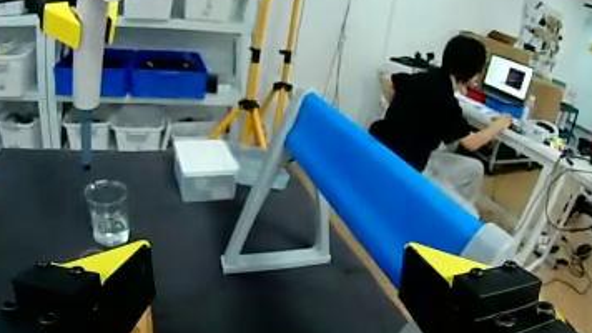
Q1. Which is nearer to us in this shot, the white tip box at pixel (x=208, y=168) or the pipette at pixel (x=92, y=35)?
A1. The pipette.

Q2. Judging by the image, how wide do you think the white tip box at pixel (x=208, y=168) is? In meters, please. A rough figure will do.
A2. 0.12 m.

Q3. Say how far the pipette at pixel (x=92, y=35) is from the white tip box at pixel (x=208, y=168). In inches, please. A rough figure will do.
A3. 16 in.

